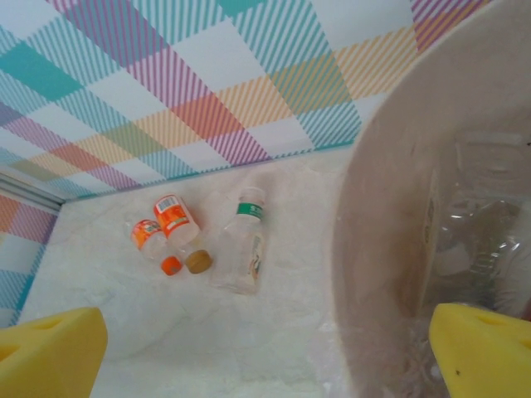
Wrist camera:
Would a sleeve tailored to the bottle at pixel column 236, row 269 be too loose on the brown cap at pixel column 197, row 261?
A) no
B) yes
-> B)
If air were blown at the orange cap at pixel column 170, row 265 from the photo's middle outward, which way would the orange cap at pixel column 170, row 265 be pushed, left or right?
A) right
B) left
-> B)
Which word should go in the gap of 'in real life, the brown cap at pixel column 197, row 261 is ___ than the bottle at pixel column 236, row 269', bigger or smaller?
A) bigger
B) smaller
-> B)
